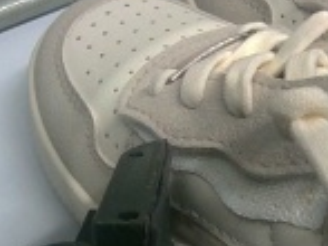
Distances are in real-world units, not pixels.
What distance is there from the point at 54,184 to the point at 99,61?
0.111ft

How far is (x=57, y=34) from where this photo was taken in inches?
5.50

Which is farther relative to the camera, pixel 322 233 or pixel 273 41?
pixel 273 41

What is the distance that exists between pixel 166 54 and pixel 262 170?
45 millimetres

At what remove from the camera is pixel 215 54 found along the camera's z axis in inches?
4.14

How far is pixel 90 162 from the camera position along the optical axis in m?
0.12

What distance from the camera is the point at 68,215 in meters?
0.14

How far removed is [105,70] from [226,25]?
33 mm

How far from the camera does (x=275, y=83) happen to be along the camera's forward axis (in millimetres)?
91

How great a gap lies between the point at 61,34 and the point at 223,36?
4.8 cm

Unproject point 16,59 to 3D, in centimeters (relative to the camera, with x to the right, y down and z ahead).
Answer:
(-5.2, -2.2, 18.1)

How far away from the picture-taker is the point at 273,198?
0.08 meters

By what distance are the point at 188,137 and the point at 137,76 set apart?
27 mm

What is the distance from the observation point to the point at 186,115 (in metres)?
0.10

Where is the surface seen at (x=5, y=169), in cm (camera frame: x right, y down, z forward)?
(-4.8, 1.4, 15.2)

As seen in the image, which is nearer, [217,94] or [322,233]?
[322,233]

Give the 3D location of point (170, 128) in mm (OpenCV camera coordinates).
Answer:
(2, 1, 100)

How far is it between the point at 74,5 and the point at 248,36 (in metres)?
0.06

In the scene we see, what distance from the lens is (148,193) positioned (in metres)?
0.08

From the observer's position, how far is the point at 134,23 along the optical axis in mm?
135
